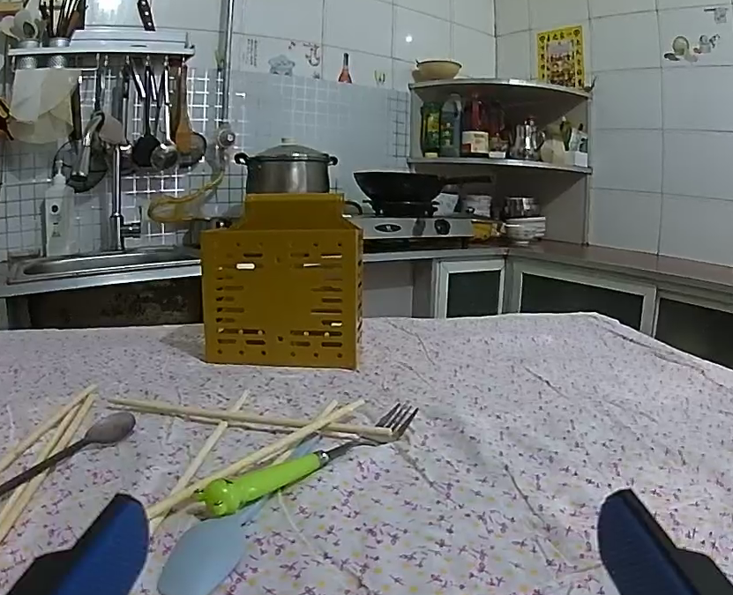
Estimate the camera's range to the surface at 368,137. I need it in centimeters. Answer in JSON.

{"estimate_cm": 211}

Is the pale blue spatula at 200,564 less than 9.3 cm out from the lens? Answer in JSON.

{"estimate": false}

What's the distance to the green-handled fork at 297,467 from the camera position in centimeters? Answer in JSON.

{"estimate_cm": 30}

